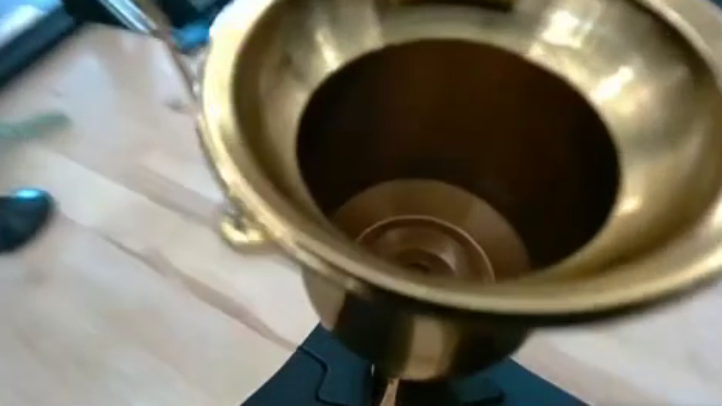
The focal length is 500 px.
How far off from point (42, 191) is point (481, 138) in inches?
18.44

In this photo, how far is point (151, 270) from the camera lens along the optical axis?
1.197 feet

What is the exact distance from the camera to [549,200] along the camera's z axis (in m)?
0.080

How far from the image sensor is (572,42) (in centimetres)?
7.4

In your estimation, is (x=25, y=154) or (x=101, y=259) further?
(x=25, y=154)

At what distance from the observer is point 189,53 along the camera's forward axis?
0.549m

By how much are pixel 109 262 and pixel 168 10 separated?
51.2 cm

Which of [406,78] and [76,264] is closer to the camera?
[406,78]

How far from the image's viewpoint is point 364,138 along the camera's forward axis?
82mm

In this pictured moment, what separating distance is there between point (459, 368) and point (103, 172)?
460 mm

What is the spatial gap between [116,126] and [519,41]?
1.628 feet

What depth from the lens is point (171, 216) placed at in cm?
39.7

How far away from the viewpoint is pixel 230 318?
1.074 feet

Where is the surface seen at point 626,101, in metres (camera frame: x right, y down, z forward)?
(0.036, -0.014, 0.071)

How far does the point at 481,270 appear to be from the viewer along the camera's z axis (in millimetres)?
85

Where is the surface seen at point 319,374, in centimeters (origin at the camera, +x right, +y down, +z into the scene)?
(-0.6, 2.3, 6.6)

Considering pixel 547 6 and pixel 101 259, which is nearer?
pixel 547 6
